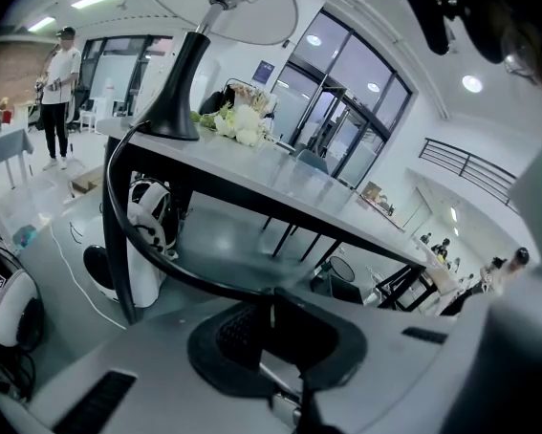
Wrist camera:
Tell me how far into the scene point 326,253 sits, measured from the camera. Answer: around 1.192 metres
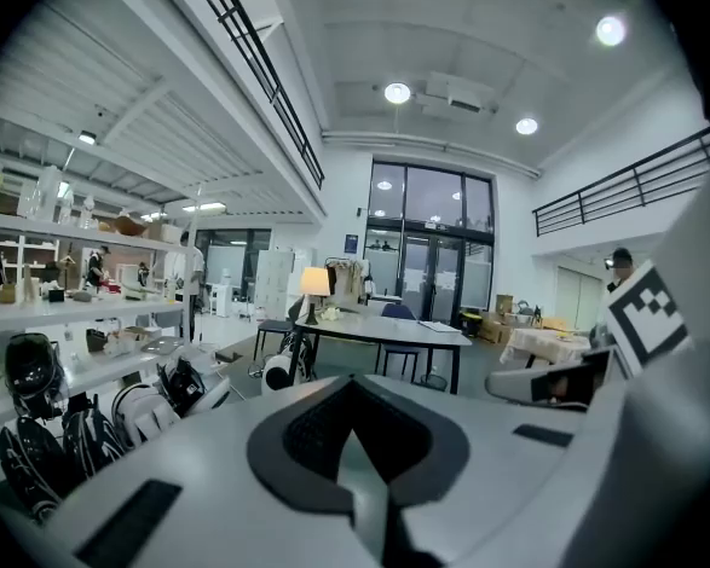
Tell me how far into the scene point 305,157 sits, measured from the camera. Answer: around 3.194 metres
